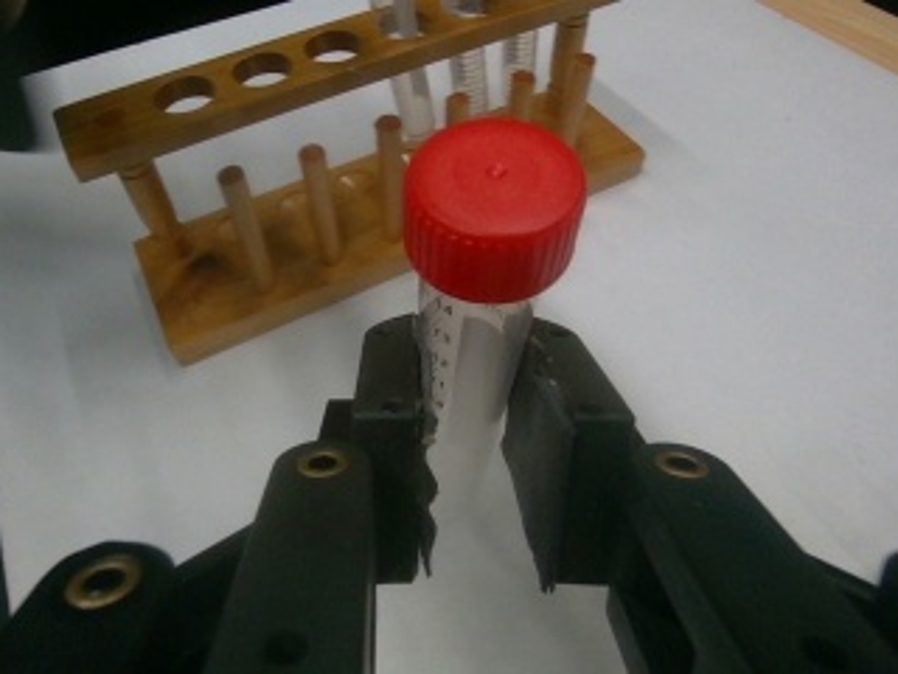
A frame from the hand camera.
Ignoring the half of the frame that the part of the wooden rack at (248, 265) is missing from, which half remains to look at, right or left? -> left
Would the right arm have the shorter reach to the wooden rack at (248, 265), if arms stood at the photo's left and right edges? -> no
